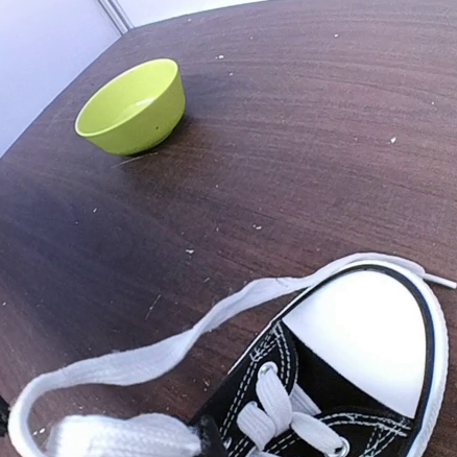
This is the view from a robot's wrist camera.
Distance from the fingertips to the lime green bowl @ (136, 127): 0.245 m.
Straight-line range from the fingertips to the black sneaker: 0.053 m.
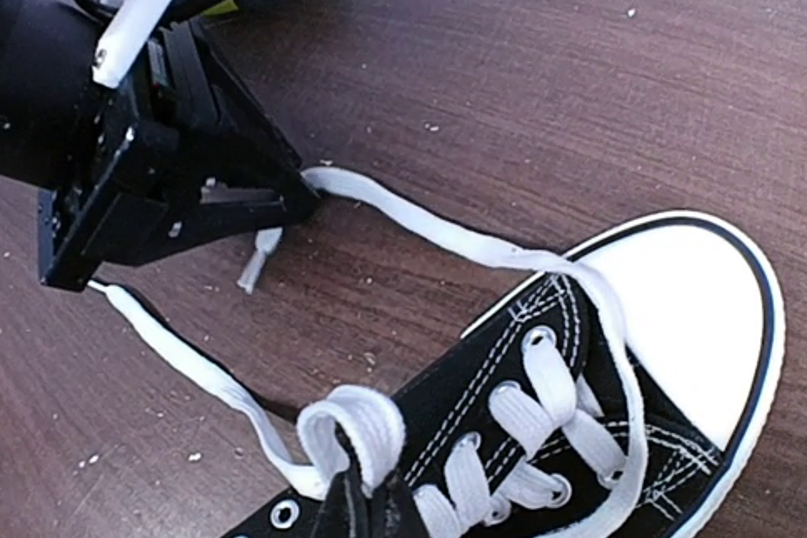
Distance from the fingertips to the black sneaker: 0.060 m.
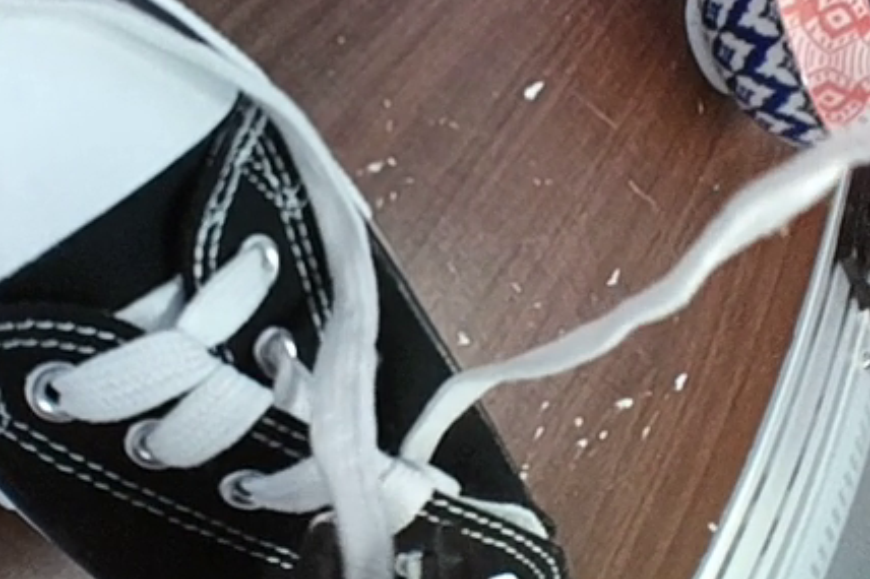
Distance from the fingertips to the shoe @ (125, 281): 0.056 m.
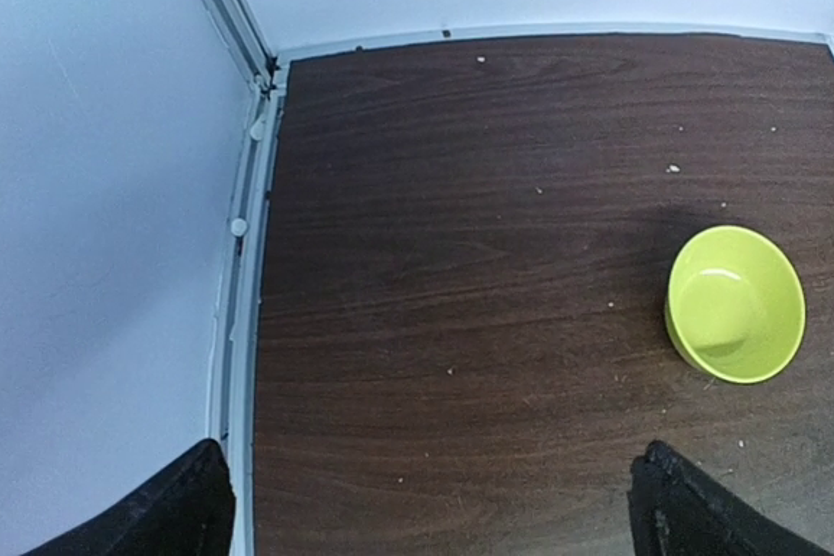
Distance from the fingertips to the lime green bowl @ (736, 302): 0.327 m.
